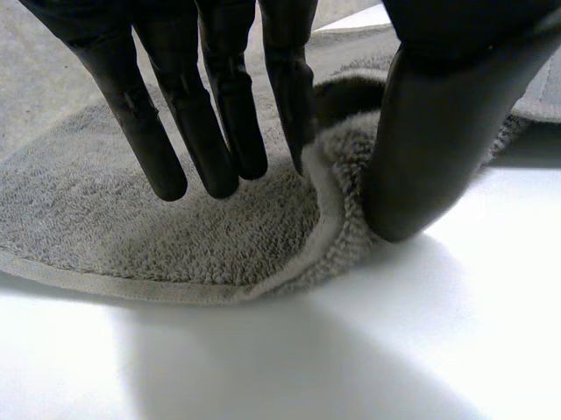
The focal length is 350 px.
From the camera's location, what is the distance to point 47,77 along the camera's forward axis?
502 millimetres

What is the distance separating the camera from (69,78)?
20.39 inches

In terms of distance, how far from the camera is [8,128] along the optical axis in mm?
490

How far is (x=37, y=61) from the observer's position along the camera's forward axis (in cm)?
49.0

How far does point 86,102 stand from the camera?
1.769 feet

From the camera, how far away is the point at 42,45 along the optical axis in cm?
48.8

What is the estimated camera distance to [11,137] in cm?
49.6
